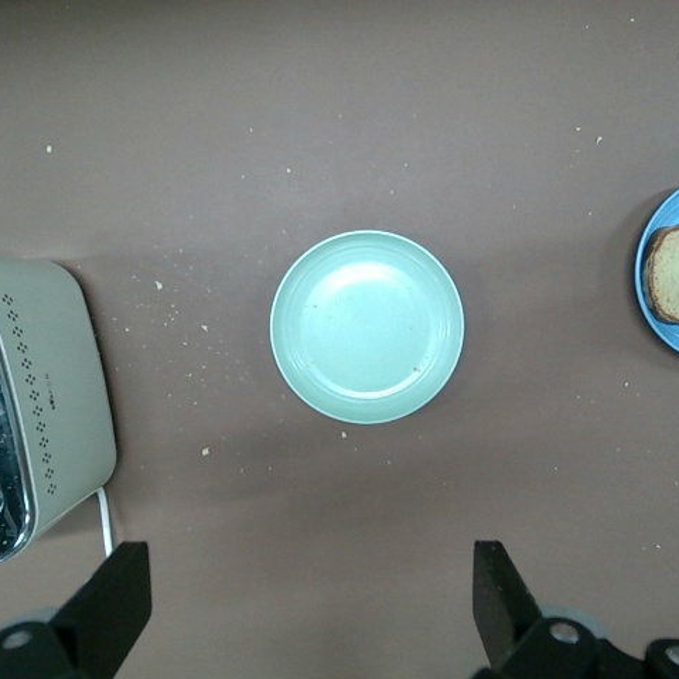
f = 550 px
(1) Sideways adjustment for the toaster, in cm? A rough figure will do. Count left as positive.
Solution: 25
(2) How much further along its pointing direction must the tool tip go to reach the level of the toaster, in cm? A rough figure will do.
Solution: 24
